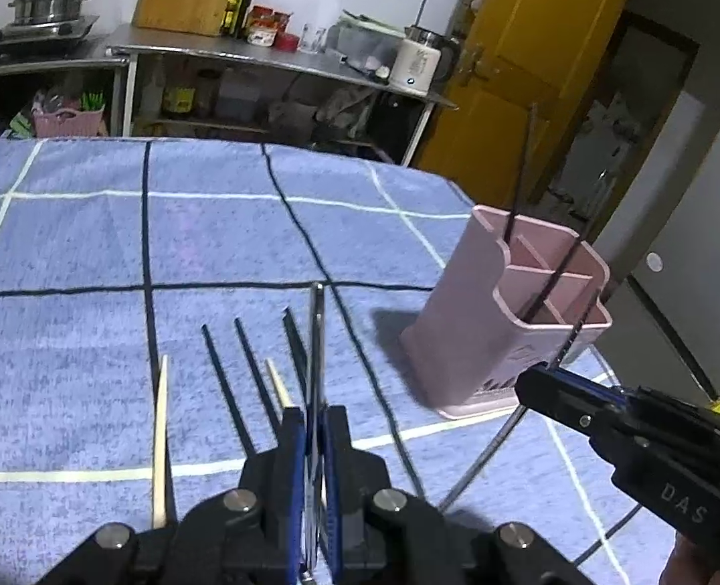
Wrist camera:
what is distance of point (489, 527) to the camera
~25.4 cm
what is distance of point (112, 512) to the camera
~17.5 cm
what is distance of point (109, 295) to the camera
~28.2 cm
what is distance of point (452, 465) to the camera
~28.6 cm
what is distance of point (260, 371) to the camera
~29.0 cm
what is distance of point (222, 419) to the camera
~25.0 cm
